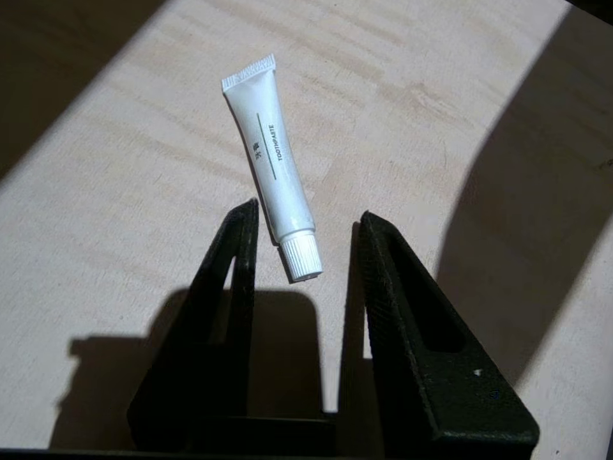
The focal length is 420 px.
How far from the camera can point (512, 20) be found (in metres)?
0.185

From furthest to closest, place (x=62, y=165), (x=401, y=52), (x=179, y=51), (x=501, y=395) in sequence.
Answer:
(x=401, y=52) > (x=179, y=51) > (x=62, y=165) > (x=501, y=395)

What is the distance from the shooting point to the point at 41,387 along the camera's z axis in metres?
0.105

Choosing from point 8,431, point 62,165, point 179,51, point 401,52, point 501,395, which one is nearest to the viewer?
point 501,395

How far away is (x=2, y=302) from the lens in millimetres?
108

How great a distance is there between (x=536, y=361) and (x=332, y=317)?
0.072 m

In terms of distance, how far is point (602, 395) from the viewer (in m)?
0.151

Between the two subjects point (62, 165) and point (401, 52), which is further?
point (401, 52)

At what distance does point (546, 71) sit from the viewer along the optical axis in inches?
7.14

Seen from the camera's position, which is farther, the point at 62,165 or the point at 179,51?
the point at 179,51

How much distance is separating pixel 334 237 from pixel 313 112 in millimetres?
46

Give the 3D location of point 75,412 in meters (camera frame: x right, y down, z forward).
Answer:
(-0.062, 0.049, 0.105)

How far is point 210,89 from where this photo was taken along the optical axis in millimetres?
141

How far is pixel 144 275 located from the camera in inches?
4.70

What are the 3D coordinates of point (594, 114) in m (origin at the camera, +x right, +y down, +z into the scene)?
(0.119, -0.048, 0.181)

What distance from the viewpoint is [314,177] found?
0.142m

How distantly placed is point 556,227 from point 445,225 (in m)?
0.046

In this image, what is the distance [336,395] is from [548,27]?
179 mm

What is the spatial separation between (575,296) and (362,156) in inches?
3.60

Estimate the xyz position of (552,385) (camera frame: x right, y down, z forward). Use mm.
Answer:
(81, 52, 143)

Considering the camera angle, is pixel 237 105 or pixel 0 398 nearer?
pixel 0 398

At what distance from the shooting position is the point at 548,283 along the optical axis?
0.153m

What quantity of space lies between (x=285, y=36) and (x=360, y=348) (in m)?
0.114
